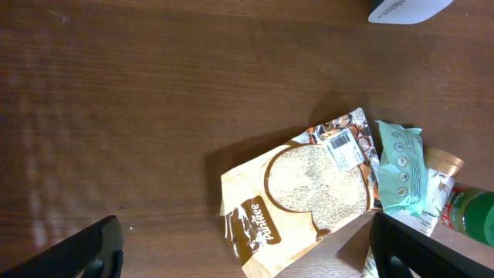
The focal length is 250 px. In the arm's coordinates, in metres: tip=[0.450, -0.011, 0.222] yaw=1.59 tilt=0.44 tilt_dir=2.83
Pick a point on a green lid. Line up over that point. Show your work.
Green lid: pixel (479, 217)
Going straight down, the gripper lands at: (219, 158)
Gap right in the picture ≈ 0.311 m
Gap up in the picture ≈ -0.064 m
Picture right, in the arm's axes = (cos(yaw), sin(yaw)) = (cos(1.59), sin(1.59)) = (-0.019, 1.000)
Picture up, in the arm's axes = (-sin(yaw), cos(yaw)) = (-1.000, -0.019)
Move = gap right × picture right + gap up × picture up = 0.311 × (-0.019, 1.000) + (-0.064) × (-1.000, -0.019) = (0.058, 0.312) m
Target = tip + move = (0.450, -0.011) + (0.058, 0.312) = (0.508, 0.301) m
Length of the move = √(0.058² + 0.312²) = 0.317 m
Lined up before the move (within 0.02 m)? 0.317 ≥ 0.02, so no
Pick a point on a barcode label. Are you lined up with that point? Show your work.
Barcode label: pixel (338, 141)
Going straight down, the gripper lands at: (219, 158)
Gap right in the picture ≈ 0.156 m
Gap up in the picture ≈ 0.024 m
Picture right, in the arm's axes = (cos(yaw), sin(yaw)) = (cos(1.59), sin(1.59)) = (-0.019, 1.000)
Picture up, in the arm's axes = (-sin(yaw), cos(yaw)) = (-1.000, -0.019)
Move = gap right × picture right + gap up × picture up = 0.156 × (-0.019, 1.000) + 0.024 × (-1.000, -0.019) = (-0.027, 0.156) m
Target = tip + move = (0.450, -0.011) + (-0.027, 0.156) = (0.423, 0.145) m
Length of the move = √((-0.027)² + 0.156²) = 0.158 m
Lined up (within 0.02 m)? 0.158 ≥ 0.02, so no
